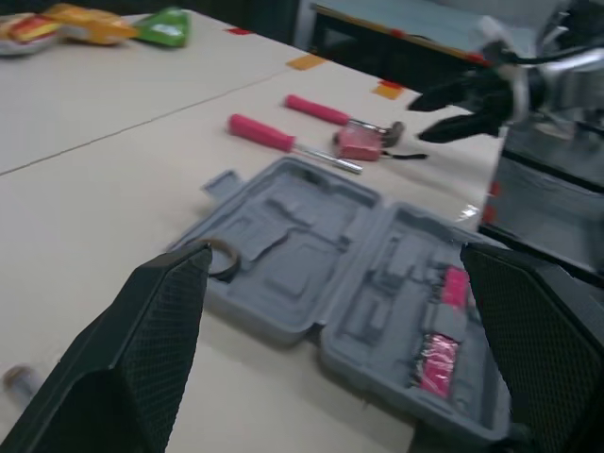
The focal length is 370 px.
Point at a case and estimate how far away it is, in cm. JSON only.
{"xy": [344, 263], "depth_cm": 29.3}
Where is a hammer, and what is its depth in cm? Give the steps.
Pixel: (391, 134)
Edge pixels: (289, 108), (400, 136)
Span in pixels = √((400 - 289)² + (136 - 108)²) = 114 px
Real span ≈ 16.4 cm
Distance from the camera = focal length · real span / span in pixels = 370 · 16.4 / 114 = 53.2 cm
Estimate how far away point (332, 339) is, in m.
0.23
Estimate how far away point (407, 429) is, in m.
0.21
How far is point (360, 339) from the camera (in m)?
0.24
